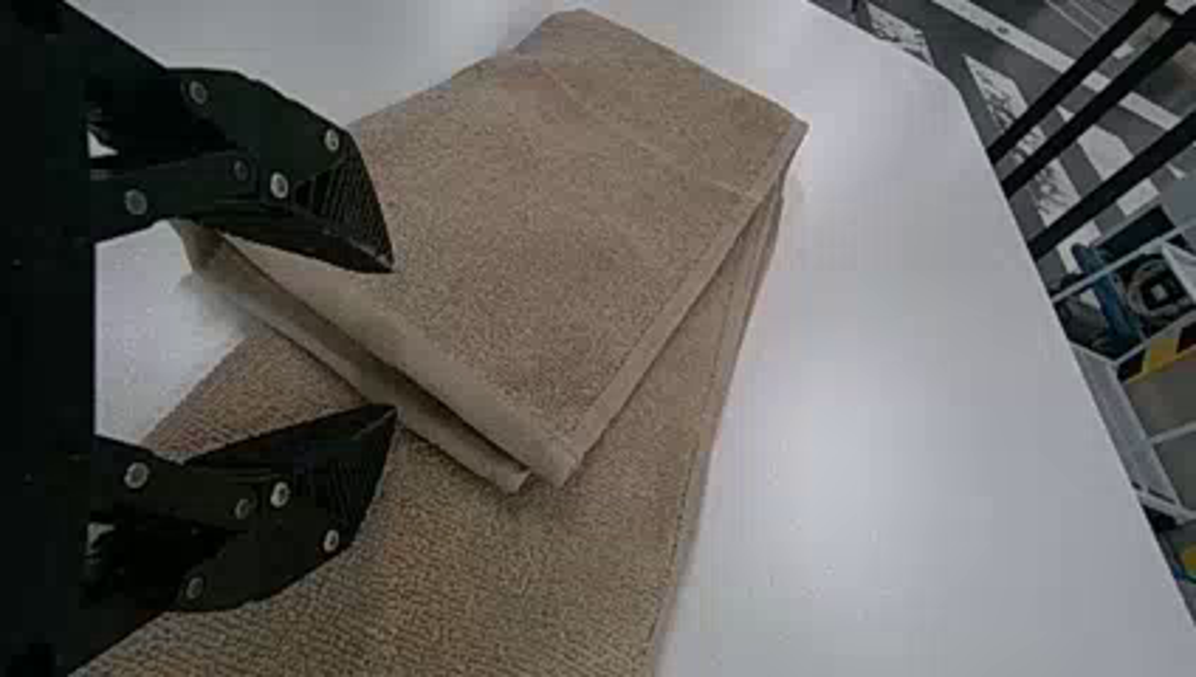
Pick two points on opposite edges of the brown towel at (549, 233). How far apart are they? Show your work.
Physical size ≈ 16.4 cm
Edge pixels: (384, 111), (674, 326)
Apparent size = √((674 - 384)² + (326 - 111)²) = 361 px
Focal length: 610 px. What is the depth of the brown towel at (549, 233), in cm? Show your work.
Distance from the camera = focal length × physical size / apparent size = 610 × 16.4 / 361 = 27.7 cm
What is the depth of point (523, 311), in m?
0.236
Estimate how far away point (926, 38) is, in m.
3.579
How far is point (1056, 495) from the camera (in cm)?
31.8
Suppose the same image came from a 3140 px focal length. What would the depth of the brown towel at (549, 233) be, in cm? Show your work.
Distance from the camera = focal length × physical size / apparent size = 3140 × 16.4 / 361 = 142.6 cm
